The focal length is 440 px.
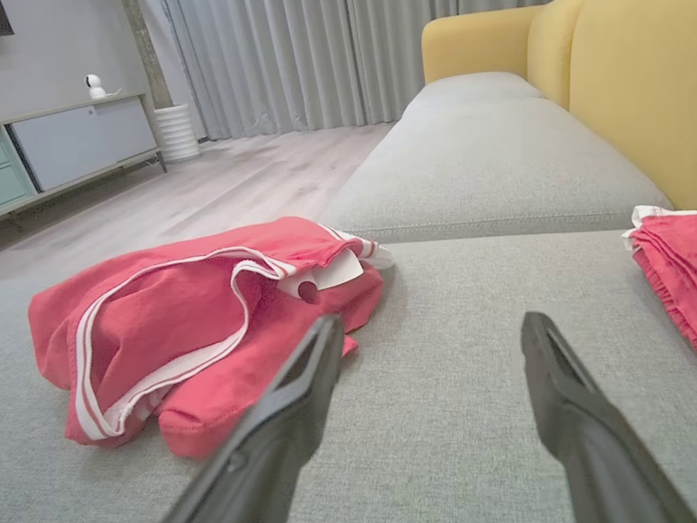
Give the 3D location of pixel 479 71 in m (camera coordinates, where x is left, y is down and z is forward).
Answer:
(-0.790, -1.154, 2.654)

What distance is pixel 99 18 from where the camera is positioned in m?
3.225

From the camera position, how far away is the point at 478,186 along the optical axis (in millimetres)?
672

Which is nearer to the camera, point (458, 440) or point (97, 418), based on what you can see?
point (458, 440)

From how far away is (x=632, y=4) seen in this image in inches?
32.36

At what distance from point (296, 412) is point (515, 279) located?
0.306 meters

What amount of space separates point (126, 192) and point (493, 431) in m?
2.999

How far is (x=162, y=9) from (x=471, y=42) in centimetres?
269.1

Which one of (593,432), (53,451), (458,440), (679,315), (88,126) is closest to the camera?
(593,432)

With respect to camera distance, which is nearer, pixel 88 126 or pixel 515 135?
pixel 515 135

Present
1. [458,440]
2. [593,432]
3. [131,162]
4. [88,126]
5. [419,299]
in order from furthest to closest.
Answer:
[131,162] → [88,126] → [419,299] → [458,440] → [593,432]

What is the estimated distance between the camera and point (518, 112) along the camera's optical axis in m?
1.148

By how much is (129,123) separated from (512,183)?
2850mm

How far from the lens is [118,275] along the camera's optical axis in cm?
33.1

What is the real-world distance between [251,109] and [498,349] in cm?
420.5

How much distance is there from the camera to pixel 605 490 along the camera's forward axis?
5.9cm

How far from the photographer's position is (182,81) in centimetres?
411.4

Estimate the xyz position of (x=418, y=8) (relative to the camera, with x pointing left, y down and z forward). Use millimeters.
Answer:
(-536, -1929, 3438)

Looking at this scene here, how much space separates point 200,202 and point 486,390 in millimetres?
2309

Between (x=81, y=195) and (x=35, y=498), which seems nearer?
(x=35, y=498)

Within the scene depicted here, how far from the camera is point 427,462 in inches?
8.38

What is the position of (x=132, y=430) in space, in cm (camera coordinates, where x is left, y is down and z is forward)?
(12.3, 9.8, 27.0)

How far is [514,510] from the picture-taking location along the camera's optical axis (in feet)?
0.595
